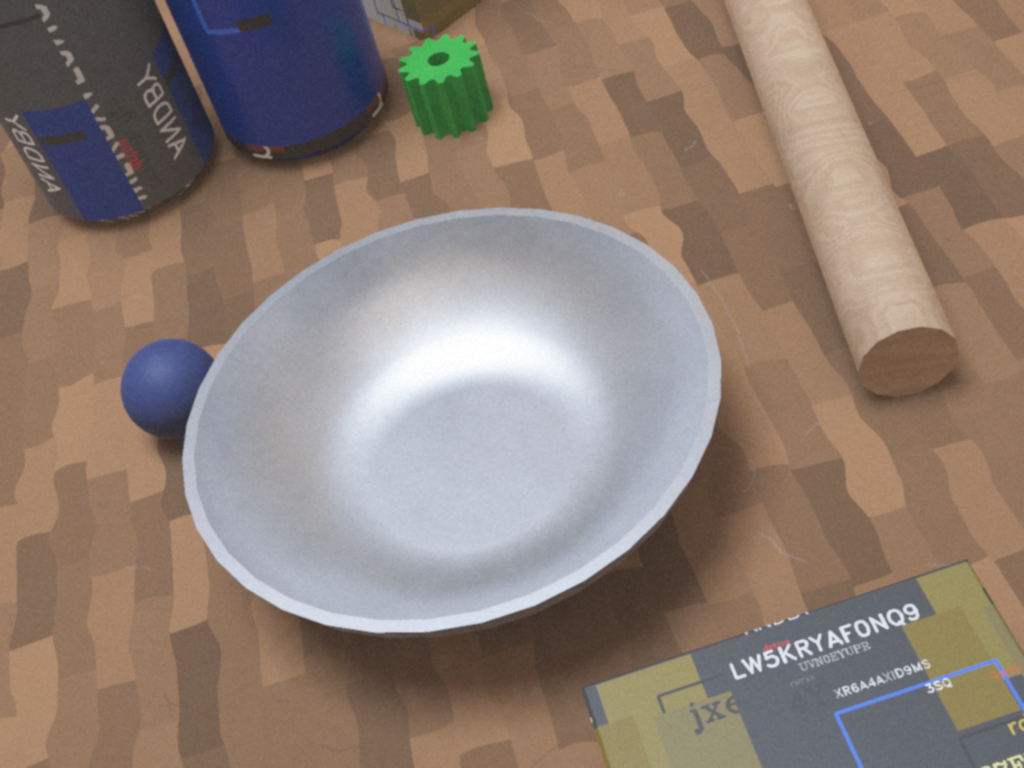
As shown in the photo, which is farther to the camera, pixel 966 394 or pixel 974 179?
pixel 974 179

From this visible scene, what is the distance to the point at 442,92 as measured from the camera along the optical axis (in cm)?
43.7

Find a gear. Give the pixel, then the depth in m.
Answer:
[446, 86], 0.437 m

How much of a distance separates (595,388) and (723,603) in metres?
0.072

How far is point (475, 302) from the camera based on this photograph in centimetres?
37.7

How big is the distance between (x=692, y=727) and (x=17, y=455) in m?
0.228

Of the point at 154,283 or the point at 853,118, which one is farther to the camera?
the point at 154,283

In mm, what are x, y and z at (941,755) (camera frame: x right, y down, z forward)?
(79, 68, 246)

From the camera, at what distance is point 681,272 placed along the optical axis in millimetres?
387

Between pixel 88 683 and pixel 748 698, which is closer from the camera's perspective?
pixel 748 698

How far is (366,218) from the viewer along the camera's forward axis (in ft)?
1.420

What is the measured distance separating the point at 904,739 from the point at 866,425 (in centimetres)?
10.6

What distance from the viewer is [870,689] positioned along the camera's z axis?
0.846 ft

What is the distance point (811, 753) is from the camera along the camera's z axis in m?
0.252

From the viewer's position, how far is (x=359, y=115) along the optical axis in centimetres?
45.2

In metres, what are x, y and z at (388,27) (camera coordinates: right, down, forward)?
(-0.046, -0.134, 0.505)

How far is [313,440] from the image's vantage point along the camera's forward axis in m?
0.361

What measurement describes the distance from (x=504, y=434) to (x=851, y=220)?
0.350 feet
